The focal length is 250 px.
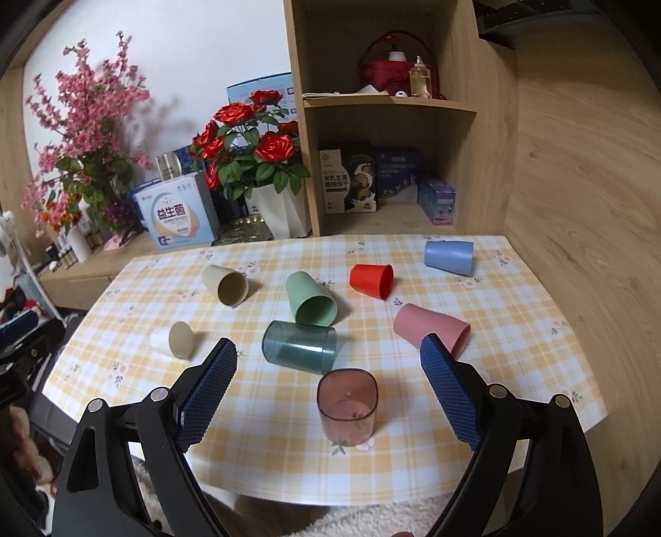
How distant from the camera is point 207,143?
50.8 centimetres

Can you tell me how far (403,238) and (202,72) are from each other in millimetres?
955

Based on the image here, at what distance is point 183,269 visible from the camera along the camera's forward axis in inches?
24.60

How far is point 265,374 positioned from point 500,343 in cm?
38.4

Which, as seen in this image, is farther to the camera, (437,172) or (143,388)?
(437,172)

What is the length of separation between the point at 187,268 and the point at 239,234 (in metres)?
0.237

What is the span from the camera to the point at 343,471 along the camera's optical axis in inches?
9.19

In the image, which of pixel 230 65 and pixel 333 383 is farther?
pixel 230 65

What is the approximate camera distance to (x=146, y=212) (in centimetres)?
71.7

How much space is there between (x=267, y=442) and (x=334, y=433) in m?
0.097

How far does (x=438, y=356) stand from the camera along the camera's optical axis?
0.302 ft

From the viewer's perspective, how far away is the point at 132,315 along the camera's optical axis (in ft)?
1.588

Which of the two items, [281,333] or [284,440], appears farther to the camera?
[281,333]

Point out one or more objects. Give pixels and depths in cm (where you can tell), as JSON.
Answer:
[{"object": "green cup", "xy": [310, 300]}, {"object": "brownish clear cup", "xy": [348, 407]}, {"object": "beige cup", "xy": [225, 285]}, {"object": "pink cup", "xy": [432, 329]}, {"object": "dark teal cup", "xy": [300, 347], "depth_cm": 32.5}, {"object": "blue cup", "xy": [449, 257], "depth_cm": 48.0}]

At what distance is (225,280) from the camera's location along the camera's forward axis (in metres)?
0.494

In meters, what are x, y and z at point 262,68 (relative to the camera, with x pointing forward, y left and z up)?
(0.667, 0.228, 0.732)

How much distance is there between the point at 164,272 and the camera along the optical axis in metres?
0.625

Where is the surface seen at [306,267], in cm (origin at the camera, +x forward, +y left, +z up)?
(57.2, 4.5, 1.5)
